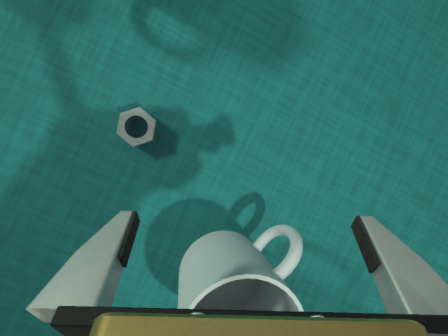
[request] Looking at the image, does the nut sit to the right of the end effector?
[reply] No.
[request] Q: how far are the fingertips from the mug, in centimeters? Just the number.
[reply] 8.3
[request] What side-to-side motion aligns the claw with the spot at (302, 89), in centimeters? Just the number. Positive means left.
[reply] -7.0
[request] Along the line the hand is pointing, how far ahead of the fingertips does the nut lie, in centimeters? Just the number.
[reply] 13.0
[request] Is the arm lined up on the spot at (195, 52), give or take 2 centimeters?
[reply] No.
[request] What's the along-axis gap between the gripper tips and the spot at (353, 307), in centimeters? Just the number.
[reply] 3.9
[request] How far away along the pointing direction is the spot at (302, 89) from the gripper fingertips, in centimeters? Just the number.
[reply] 18.9
